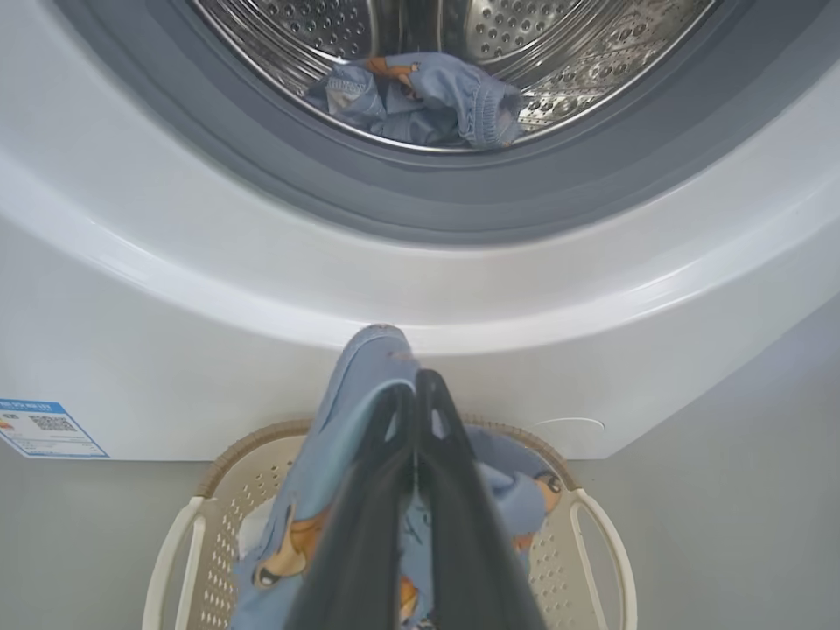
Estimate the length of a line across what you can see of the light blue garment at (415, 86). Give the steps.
Real size: about 5.2 cm
Edges: (412, 142), (417, 53)
Size in the image = sqrt((417 - 412)^2 + (142 - 53)^2) = 89 px
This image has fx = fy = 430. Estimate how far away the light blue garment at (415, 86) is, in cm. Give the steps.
Distance from the camera = focal length * real size / size in the image = 430 * 5.2 / 89 = 25.1 cm
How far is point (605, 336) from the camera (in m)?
0.290
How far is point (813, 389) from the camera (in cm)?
68.2
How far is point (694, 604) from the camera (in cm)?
42.5
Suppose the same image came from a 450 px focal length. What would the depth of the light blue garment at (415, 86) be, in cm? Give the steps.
Distance from the camera = focal length * real size / size in the image = 450 * 5.2 / 89 = 26.3 cm
